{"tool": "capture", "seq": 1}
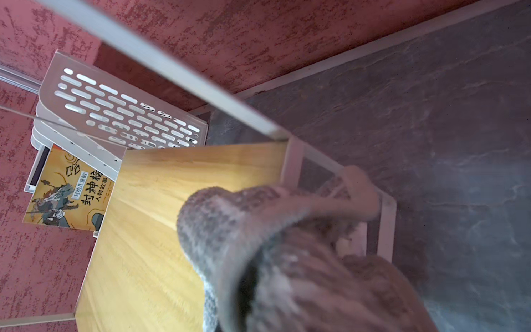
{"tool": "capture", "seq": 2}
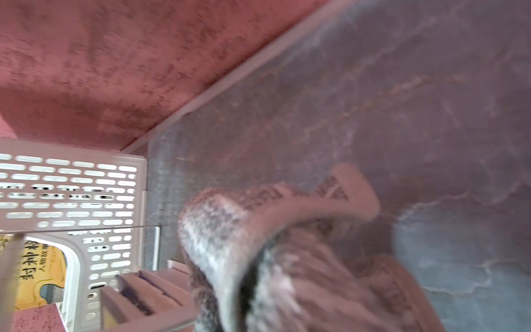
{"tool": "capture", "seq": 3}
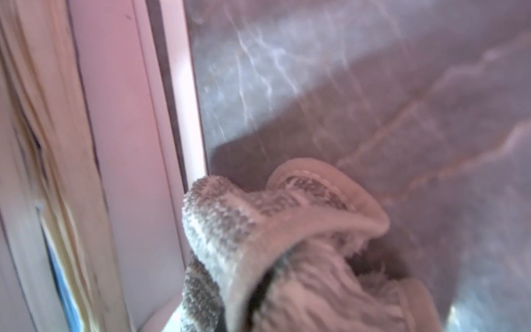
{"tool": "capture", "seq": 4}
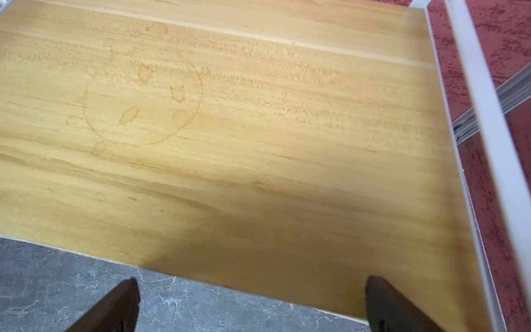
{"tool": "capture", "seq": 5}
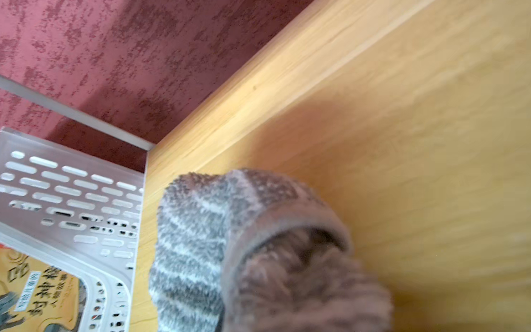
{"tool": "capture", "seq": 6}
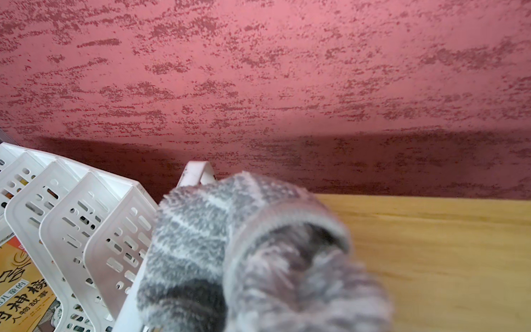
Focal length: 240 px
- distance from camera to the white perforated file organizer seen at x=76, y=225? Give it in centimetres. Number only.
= 28.0
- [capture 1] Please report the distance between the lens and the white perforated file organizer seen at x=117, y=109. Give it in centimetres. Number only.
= 37.8
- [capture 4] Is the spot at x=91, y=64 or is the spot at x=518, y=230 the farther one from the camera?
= spot at x=91, y=64
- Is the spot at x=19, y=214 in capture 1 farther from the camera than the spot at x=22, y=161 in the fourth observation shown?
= yes
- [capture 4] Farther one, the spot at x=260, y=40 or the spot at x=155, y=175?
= spot at x=260, y=40
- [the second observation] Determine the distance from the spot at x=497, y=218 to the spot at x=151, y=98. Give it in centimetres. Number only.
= 39.5
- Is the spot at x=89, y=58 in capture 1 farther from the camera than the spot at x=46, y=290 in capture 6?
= yes
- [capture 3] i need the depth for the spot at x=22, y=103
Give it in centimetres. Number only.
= 6.7
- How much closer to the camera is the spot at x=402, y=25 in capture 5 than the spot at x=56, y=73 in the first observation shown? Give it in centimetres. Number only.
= 21.3
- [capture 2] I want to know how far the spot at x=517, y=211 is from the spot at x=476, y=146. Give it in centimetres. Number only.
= 2.7
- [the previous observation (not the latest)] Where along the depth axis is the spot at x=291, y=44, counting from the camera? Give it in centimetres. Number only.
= 15.1
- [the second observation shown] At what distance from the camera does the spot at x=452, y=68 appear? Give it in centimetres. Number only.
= 12.0
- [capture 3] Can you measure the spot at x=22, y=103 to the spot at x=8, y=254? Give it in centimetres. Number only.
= 4.4
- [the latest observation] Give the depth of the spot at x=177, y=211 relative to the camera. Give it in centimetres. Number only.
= 8.9
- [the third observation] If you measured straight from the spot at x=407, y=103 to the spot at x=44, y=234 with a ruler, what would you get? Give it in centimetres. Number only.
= 12.5
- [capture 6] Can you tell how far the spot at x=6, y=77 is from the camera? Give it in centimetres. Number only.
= 33.3
